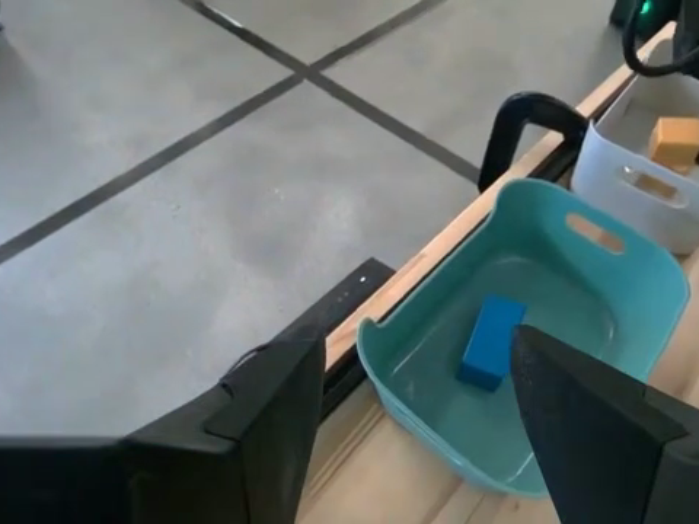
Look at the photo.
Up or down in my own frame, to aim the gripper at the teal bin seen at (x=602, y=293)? Down
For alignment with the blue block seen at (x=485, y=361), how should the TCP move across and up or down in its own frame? Right by 5.8 centimeters, then down by 11.3 centimeters
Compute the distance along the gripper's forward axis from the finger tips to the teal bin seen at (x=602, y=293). 24.2 centimeters
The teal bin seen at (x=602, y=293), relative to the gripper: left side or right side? Right
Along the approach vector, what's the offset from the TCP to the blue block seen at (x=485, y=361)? 18.0 centimeters
